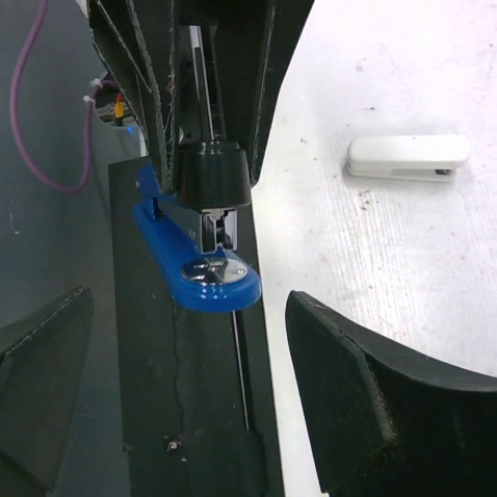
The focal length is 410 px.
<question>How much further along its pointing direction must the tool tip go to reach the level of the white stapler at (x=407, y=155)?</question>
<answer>Approx. 22.9 cm</answer>
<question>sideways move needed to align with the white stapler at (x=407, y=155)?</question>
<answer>19.9 cm right</answer>
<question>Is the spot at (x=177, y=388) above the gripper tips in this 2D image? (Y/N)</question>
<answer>N</answer>
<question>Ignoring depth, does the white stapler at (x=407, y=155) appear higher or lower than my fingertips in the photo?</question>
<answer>Higher</answer>
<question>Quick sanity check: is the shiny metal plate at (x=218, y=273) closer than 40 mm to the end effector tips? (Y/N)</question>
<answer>Y</answer>
